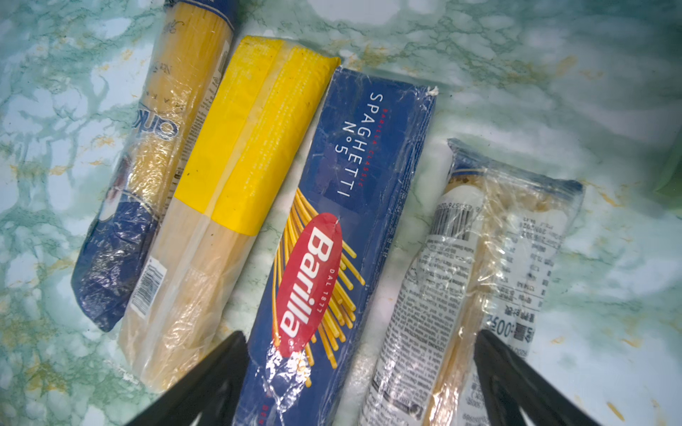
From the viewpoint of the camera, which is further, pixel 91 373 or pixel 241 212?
pixel 91 373

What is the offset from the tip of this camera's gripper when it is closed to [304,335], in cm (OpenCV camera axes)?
(-2.8, 2.0, 4.7)

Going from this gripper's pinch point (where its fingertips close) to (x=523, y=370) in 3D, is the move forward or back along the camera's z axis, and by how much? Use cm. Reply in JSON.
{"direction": "back", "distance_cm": 2.6}

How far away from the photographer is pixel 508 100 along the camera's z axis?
0.175 m

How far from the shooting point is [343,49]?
0.207m

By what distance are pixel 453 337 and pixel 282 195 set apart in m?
0.154

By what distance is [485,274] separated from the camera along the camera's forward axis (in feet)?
0.441

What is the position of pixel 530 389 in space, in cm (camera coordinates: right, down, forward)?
(4.7, 4.5, 6.3)

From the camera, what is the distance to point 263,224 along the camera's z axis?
0.202m

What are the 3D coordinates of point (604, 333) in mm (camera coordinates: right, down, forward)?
(156, 72, 147)

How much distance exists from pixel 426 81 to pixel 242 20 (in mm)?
187

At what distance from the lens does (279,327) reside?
0.144 m

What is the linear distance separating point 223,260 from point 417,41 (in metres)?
0.218

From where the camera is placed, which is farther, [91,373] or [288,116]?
[91,373]

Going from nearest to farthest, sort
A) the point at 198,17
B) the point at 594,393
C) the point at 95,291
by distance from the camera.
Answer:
1. the point at 594,393
2. the point at 95,291
3. the point at 198,17

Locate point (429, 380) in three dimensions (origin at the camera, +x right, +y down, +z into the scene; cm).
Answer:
(4.3, 8.8, 13.2)

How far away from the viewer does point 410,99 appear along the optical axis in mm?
157

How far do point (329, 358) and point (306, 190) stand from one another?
0.098 meters

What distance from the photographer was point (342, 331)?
0.146 metres

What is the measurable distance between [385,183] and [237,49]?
16.7 cm

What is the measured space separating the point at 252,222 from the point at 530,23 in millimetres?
251

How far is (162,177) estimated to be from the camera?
0.195 m

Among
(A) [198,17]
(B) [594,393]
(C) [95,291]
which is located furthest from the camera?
(A) [198,17]

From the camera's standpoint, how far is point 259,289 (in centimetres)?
19.6

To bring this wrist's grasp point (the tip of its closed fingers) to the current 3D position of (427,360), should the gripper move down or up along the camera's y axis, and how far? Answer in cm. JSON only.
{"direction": "down", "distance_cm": 2.8}

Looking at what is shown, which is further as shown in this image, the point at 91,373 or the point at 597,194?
the point at 91,373

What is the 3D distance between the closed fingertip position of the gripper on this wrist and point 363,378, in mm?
98
